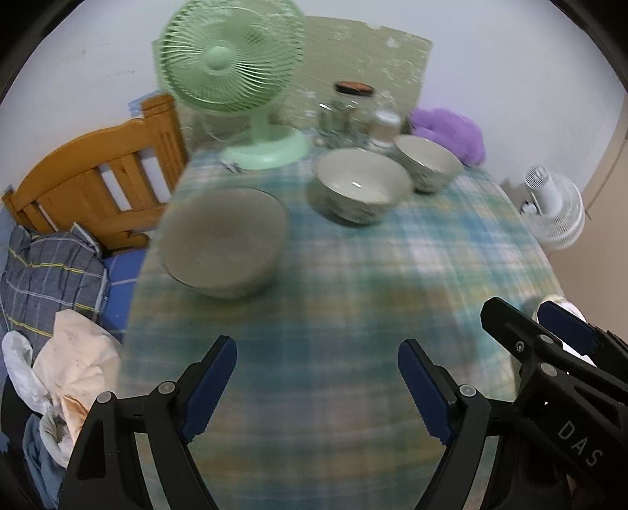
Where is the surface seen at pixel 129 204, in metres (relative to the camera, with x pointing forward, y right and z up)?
(0.545, -0.564, 0.208)

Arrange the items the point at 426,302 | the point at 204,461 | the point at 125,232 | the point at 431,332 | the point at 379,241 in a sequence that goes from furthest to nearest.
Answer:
the point at 125,232 → the point at 379,241 → the point at 426,302 → the point at 431,332 → the point at 204,461

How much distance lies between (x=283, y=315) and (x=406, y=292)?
14.1cm

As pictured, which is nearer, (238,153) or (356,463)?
(356,463)

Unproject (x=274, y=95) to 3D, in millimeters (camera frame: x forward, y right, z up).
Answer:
(267, -58, 248)

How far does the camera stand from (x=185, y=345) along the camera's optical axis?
0.699 ft

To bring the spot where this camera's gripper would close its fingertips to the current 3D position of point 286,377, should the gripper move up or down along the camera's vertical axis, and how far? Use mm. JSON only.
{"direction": "down", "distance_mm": 62}

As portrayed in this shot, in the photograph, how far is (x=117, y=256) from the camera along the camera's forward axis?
612mm

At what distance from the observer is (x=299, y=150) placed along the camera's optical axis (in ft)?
1.33

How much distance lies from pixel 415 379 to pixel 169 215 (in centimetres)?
37.1

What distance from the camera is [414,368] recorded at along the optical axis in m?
0.09

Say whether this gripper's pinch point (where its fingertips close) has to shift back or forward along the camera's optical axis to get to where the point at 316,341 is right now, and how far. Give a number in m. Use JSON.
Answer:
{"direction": "forward", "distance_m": 0.099}

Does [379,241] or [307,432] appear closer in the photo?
[307,432]

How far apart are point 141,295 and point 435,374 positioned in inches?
11.97

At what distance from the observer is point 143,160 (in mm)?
459

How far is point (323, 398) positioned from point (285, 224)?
0.533 ft

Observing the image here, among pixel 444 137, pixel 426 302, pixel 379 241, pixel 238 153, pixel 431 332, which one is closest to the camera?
pixel 431 332

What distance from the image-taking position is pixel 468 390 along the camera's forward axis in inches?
2.69

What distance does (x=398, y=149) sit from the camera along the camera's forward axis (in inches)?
12.82

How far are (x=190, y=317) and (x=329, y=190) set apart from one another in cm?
20.5

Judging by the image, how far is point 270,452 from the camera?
166mm

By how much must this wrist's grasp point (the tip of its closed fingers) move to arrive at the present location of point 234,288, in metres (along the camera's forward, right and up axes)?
(0.054, -0.065, 0.023)

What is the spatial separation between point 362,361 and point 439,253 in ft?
0.62

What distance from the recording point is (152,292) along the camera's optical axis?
9.49 inches

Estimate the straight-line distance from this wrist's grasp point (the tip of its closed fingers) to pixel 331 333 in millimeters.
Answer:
108

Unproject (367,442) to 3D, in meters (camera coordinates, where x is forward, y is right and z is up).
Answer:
(0.175, 0.046, -0.153)

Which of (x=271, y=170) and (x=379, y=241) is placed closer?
(x=379, y=241)
